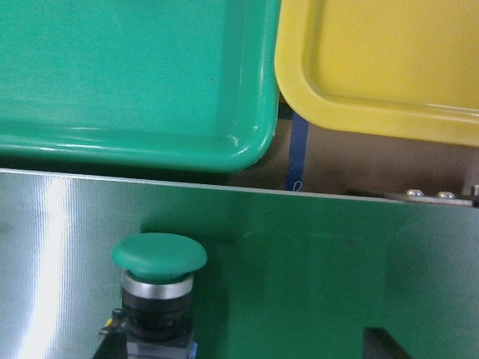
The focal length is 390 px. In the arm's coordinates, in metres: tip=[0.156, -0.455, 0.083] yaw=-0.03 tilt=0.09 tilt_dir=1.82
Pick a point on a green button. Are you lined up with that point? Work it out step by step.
Green button: at (157, 257)
Where the gripper would land: (240, 324)
Error right in the picture: about -0.033 m
Error up in the picture: about 0.035 m
Picture right, in the arm's axes = (cos(yaw), sin(yaw)) = (cos(-0.03), sin(-0.03)) = (1.000, -0.030)
Picture up, in the arm's axes = (-sin(yaw), cos(yaw)) = (0.030, 1.000)
Move = error right * picture right + error up * picture up = -0.033 * (1.000, -0.030) + 0.035 * (0.030, 1.000) = (-0.032, 0.036) m
New position = tip + move = (0.156, -0.455) + (-0.032, 0.036) = (0.124, -0.419) m
Length of the move = sqrt((-0.032)^2 + 0.036^2) = 0.048 m
Lined up (within 0.02 m)? 0.048 >= 0.02, so no
